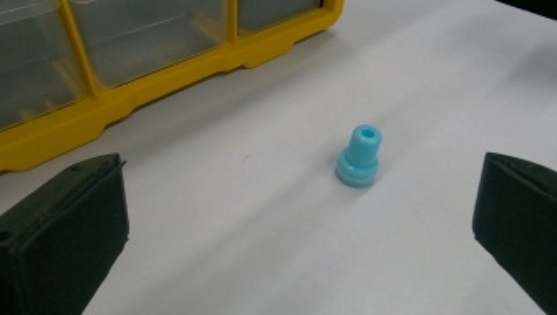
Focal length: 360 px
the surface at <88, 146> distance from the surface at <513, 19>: 0.485 meters.
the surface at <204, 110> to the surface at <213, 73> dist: 0.036 meters.
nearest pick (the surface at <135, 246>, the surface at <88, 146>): The surface at <135, 246>.
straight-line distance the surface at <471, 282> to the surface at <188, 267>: 0.152 meters.
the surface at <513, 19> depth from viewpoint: 0.439 meters.
